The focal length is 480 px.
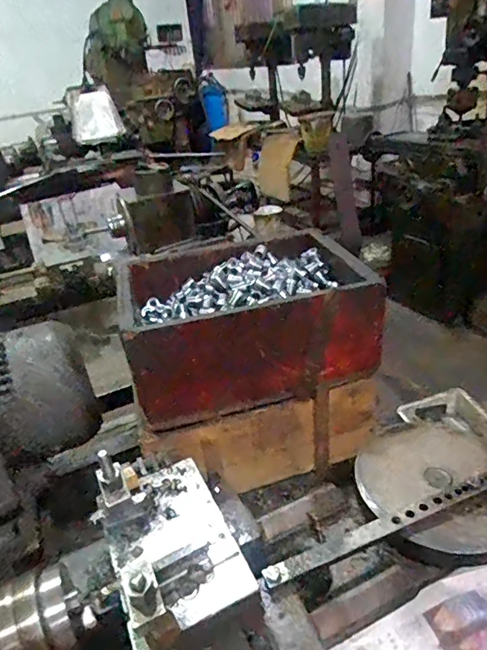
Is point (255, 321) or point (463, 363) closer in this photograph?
point (255, 321)

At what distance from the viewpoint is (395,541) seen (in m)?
0.526

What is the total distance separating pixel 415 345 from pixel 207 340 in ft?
5.068

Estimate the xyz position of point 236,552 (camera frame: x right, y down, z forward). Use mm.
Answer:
(-7, 214, 447)

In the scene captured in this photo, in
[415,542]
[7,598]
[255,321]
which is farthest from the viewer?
[255,321]

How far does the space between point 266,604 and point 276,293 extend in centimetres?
38.6

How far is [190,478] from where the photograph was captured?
52.9 centimetres

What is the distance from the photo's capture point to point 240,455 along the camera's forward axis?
2.308 feet

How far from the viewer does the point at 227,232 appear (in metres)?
1.403

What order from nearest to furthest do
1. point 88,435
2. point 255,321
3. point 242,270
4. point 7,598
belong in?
1. point 7,598
2. point 255,321
3. point 88,435
4. point 242,270

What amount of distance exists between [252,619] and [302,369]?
31.3 centimetres

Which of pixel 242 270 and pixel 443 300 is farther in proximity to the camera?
pixel 443 300

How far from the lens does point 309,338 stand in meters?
0.634

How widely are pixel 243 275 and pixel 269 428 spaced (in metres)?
0.236

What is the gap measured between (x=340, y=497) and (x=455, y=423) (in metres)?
0.348

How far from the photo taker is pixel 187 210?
1.382m

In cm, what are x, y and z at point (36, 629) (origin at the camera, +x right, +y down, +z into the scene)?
(-15.8, 23.1, 36.1)

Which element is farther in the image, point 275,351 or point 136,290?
point 136,290

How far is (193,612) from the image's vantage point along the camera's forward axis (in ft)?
1.325

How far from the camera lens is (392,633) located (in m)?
0.515

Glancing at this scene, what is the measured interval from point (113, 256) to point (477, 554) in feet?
3.942

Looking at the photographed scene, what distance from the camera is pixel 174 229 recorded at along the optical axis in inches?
55.27

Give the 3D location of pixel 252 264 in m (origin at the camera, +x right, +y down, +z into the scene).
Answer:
(0.014, -0.099, 0.774)
